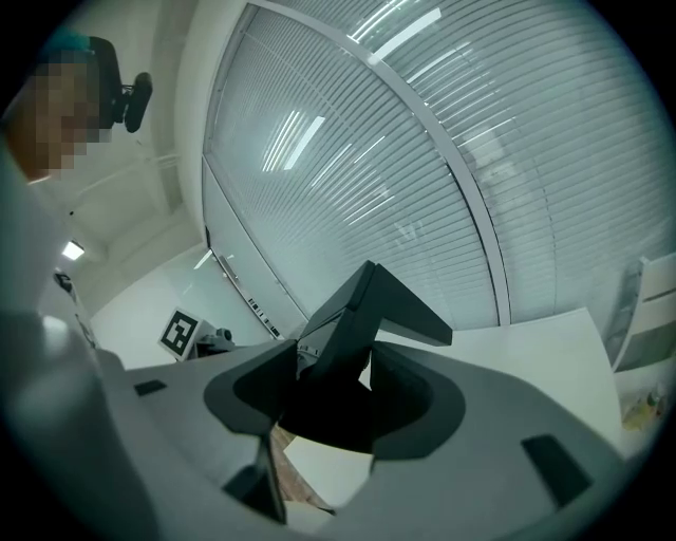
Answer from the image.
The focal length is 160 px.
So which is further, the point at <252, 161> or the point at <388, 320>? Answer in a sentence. The point at <252, 161> is deeper.
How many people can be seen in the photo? There is one person in view.
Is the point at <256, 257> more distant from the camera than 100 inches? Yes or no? no
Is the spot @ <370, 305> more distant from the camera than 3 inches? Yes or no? yes
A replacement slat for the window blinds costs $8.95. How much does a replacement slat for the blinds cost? $8.95
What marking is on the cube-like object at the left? It has a black and white square marker pattern, like a fiducial tag.
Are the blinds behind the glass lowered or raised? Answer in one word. Lowered
